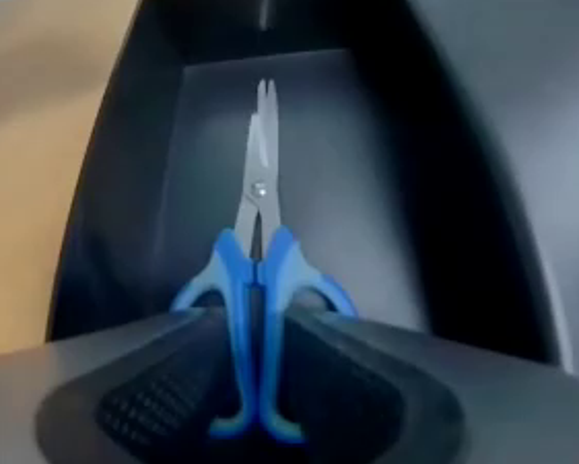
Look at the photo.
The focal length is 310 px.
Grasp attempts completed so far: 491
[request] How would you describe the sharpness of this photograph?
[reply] The photograph is somewhat soft and lacks fine detail.
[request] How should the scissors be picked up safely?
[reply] They should be grasped by the handles, with the blades kept closed and pointed away from people.
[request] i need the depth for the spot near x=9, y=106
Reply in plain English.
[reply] Along the camera's viewing axis, the spot near x=9, y=106 is 7.2 inches out.
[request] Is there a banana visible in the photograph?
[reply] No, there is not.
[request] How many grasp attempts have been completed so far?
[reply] 491 grasp attempts
